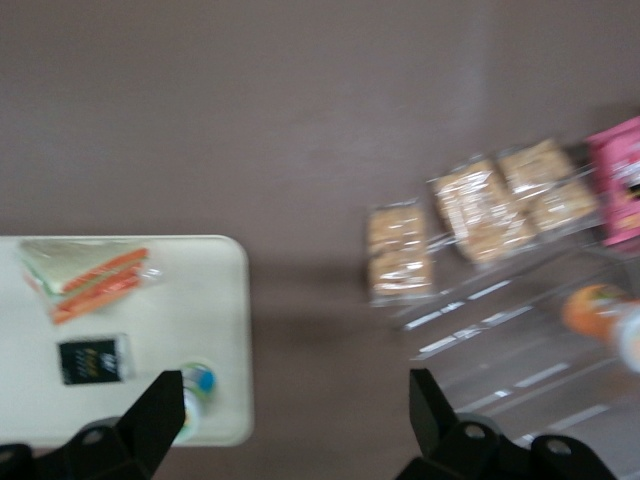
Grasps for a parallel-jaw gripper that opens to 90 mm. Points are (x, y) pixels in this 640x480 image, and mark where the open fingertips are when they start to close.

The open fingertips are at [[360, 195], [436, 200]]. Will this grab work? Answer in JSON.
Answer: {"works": false, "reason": "misses"}

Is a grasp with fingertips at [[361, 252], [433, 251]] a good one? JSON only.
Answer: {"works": true}

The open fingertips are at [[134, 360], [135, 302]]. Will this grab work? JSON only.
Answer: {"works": false, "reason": "finger_hits_object"}

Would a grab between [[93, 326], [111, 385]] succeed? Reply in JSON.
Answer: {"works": true}

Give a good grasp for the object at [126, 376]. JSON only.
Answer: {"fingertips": [[96, 327], [103, 385]]}

